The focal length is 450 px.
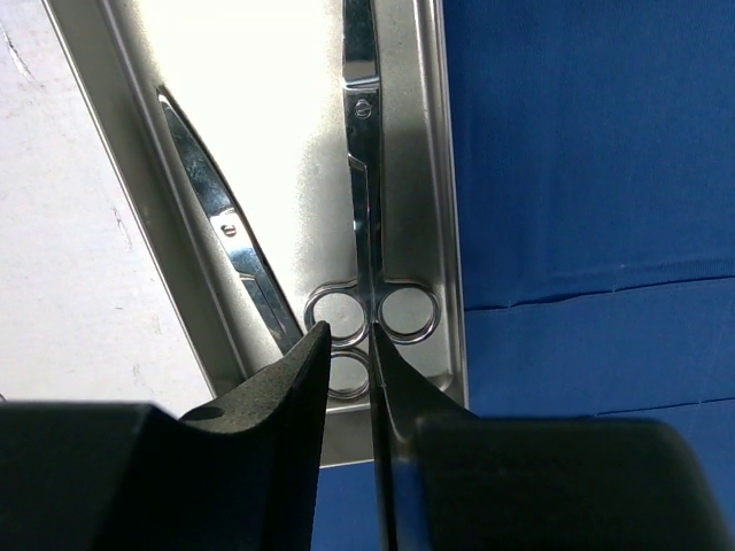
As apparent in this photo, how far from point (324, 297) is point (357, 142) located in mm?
59

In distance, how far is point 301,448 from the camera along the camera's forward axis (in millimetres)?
81

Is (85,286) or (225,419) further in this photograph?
(85,286)

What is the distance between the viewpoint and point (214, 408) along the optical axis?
0.254 feet

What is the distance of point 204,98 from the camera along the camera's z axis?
0.136m

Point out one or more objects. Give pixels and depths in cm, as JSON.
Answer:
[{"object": "royal-blue cloth", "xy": [574, 172], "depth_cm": 14.9}, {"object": "straight scissors", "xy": [364, 172], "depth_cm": 14.8}, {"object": "slanted scissors", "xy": [224, 224], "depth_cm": 15.4}, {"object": "small steel tray", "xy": [287, 126], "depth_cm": 14.1}]

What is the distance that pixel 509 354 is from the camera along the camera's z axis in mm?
184

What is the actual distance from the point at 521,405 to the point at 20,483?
0.196 meters

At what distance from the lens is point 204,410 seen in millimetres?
76

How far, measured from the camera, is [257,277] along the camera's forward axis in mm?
165

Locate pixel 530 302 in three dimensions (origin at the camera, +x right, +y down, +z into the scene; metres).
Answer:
(0.063, 0.009, 0.173)

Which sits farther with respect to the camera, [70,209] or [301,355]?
[70,209]

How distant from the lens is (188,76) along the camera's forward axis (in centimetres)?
13.3

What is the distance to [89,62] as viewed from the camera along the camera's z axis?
4.72 inches

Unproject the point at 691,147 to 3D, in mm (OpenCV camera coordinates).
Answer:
(107, -43, 145)

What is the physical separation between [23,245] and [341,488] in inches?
6.81

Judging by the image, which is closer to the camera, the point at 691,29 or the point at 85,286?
the point at 691,29

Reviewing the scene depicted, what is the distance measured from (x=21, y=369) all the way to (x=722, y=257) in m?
0.282
